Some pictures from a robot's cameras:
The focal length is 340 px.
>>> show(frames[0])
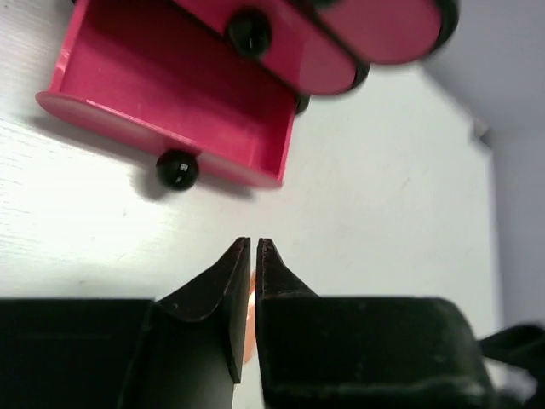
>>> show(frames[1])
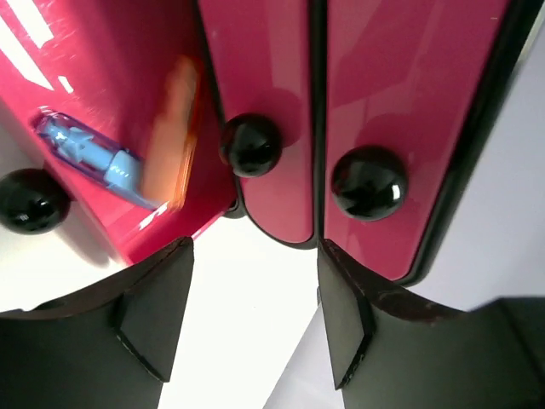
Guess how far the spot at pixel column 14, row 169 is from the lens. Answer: 16.2 cm.
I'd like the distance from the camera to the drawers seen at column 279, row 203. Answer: 20.0 cm.
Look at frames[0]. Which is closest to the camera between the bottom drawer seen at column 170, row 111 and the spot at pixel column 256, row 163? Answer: The bottom drawer seen at column 170, row 111.
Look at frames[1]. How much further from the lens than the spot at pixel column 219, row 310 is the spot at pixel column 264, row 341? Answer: 18.8 cm.
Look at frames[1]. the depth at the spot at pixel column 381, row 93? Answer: 11.5 cm.
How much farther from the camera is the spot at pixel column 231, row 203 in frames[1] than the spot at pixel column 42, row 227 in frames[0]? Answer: 4.6 cm.
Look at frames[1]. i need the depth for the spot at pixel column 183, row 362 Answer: 36.9 cm.
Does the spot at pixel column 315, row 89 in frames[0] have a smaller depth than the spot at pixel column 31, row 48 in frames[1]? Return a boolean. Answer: False
